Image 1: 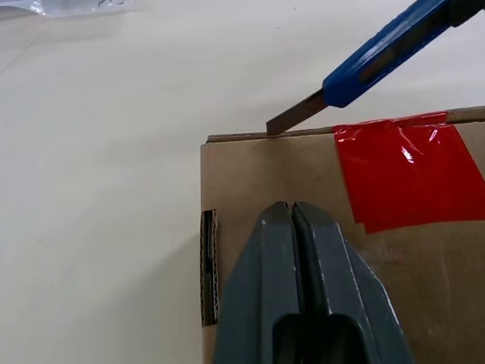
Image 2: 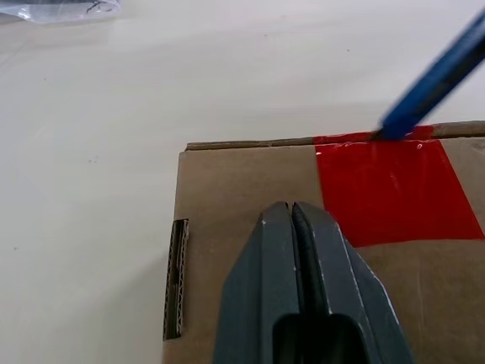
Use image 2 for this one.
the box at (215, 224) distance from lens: 105 mm
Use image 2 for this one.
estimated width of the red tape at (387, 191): 47 mm
